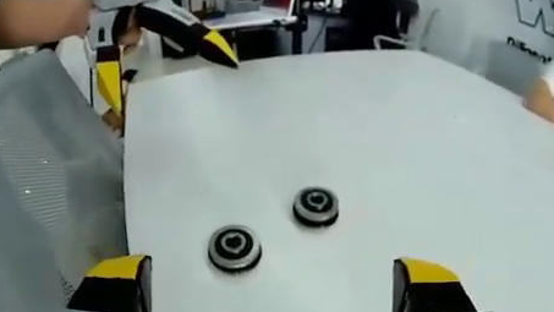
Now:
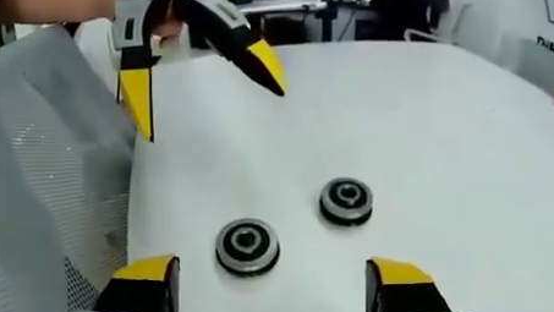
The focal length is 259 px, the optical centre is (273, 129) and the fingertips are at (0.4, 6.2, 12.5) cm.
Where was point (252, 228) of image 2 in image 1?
[238, 232]
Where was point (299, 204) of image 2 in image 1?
[274, 210]
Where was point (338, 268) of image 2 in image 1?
[311, 265]
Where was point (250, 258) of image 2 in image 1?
[237, 257]
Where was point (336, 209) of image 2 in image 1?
[307, 214]
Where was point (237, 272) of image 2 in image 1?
[227, 269]
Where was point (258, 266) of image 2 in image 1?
[244, 263]
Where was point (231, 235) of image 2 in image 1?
[221, 239]
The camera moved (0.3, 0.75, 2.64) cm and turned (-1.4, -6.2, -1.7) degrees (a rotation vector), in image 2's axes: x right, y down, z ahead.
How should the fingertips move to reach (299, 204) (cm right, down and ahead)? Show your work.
In image 1: (274, 210)
Lens distortion: small
With the camera's turn undone = (274, 210) rotated by (1.4, 6.2, 1.7) degrees = (300, 204)
Disparity in x = 300 - 299 = 1 px, too small to triangulate
Depth by eye ≈ 20.8 cm
Right of the camera ≈ 2.1 cm
Down from the camera ≈ 6.2 cm
From the fingertips = (right, down, depth) - fingertips = (2.1, 6.2, 20.8) - (0.4, 6.2, 12.5) = (1.7, 0.0, 8.3) cm
Between the fingers? no
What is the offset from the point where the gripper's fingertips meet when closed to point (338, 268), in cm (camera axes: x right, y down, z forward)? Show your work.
In image 1: (311, 265)
Lens distortion: too large to triangulate
Depth by eye ≈ 15.8 cm
Right of the camera ≈ 4.5 cm
Down from the camera ≈ 9.7 cm
From the fingertips = (right, down, depth) - fingertips = (4.5, 9.7, 15.8) - (0.4, 6.2, 12.5) = (4.1, 3.5, 3.3) cm
Between the fingers? no
